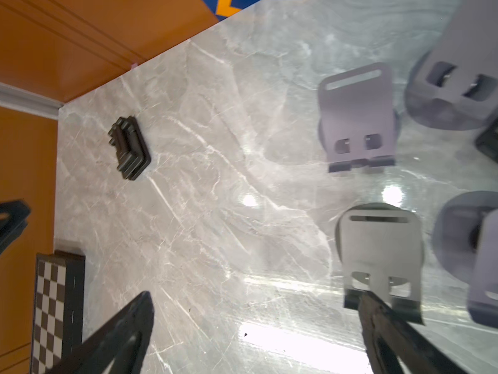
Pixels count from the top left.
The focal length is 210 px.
Could you tell me how far to the left or right the dark grey stand located at (381,246) is from the fingers? A rough figure will do. Reply in plain English. Best guess: 0.10 m right.
Is the gripper going to be short of the dark grey stand located at (381,246) even after moving 0.039 m in the direction it points? Yes.
